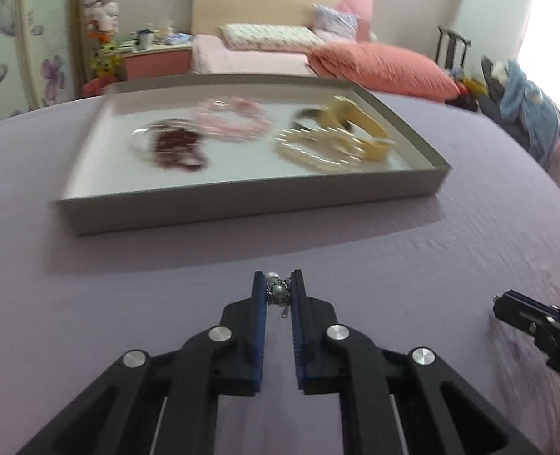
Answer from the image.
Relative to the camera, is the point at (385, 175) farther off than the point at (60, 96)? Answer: Nope.
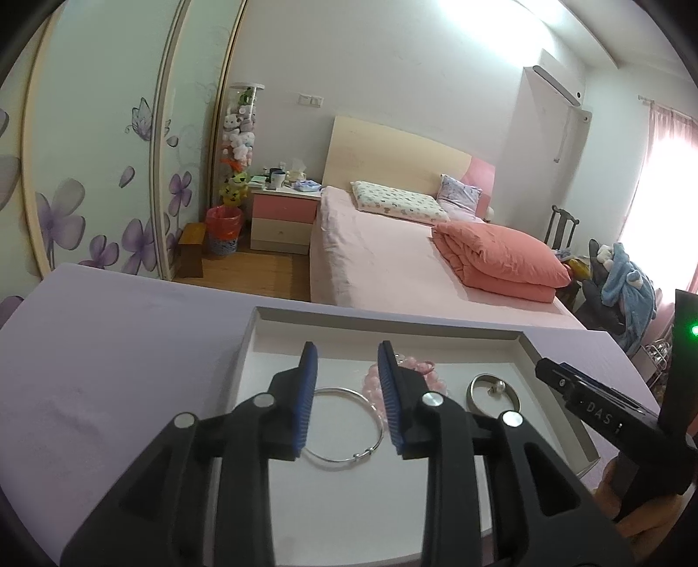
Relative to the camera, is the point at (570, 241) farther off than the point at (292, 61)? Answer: Yep.
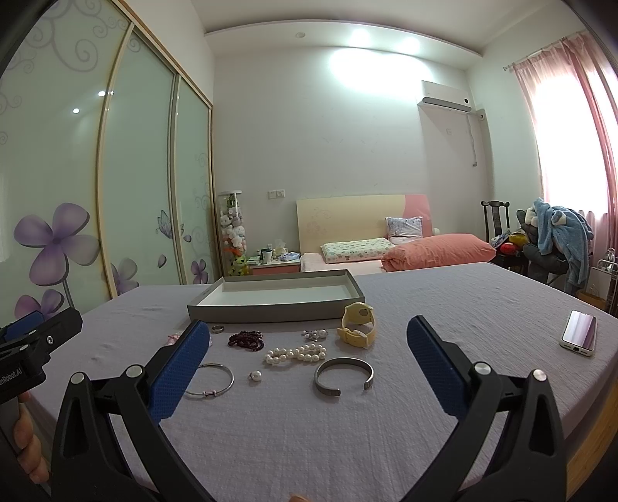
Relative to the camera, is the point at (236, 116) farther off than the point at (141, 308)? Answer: Yep.
